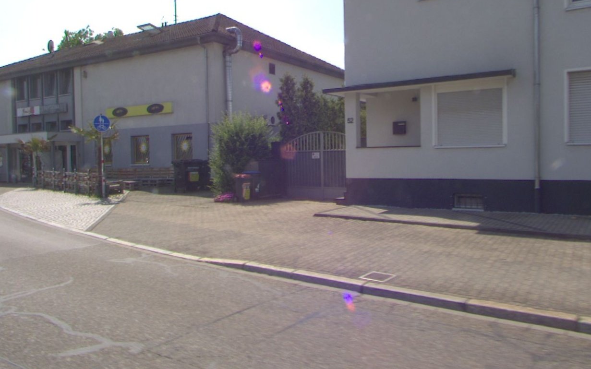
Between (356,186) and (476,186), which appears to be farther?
(356,186)

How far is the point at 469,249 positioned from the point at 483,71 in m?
5.55

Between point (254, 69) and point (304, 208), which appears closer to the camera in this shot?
point (304, 208)

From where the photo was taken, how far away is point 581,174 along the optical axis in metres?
10.3

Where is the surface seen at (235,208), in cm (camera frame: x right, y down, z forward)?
(-173, 67, 1352)

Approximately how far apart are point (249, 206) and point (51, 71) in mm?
20978

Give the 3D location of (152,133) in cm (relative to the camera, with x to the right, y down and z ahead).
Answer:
(-735, -255, 2422)

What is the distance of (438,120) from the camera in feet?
39.4

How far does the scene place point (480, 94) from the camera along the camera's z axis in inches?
449

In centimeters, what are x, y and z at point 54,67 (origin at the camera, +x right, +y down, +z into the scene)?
(-1426, -663, 2772)

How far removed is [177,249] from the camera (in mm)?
8627

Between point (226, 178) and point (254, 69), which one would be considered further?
point (254, 69)

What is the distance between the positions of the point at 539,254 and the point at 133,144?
22185 mm

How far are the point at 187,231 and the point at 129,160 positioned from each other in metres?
16.4

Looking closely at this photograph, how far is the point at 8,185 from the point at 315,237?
2276 cm

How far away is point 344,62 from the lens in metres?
13.3

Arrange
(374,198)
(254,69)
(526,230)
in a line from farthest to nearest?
(254,69) > (374,198) > (526,230)

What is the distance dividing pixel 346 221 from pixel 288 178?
6.59 metres

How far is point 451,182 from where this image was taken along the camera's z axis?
11.9 m

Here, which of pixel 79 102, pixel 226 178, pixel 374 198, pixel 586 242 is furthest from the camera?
pixel 79 102

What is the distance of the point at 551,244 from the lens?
769cm

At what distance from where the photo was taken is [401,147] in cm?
1250

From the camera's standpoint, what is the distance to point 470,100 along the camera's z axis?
11551mm
